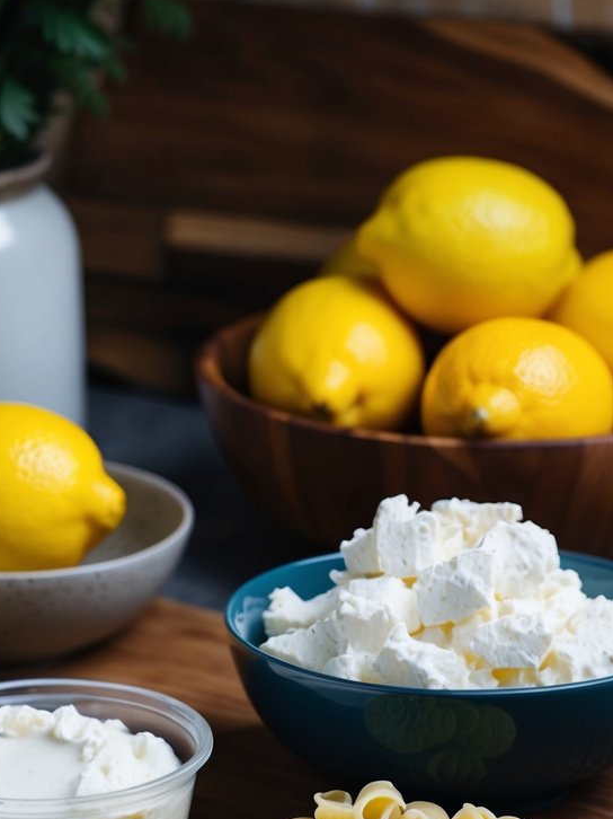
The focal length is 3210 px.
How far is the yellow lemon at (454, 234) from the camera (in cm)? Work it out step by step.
Edges: (355, 245), (575, 245)
Actual size ≈ 8.6 cm
Size in the image = 575 - 355 = 220 px
Depth = focal length × actual size / size in the image = 3210 × 8.6 / 220 = 125.5 cm
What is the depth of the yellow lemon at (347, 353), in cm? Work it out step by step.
Edges: (247, 359), (424, 359)
Actual size ≈ 6.9 cm
Size in the image = 424 - 247 = 177 px
Depth = focal length × actual size / size in the image = 3210 × 6.9 / 177 = 125.1 cm
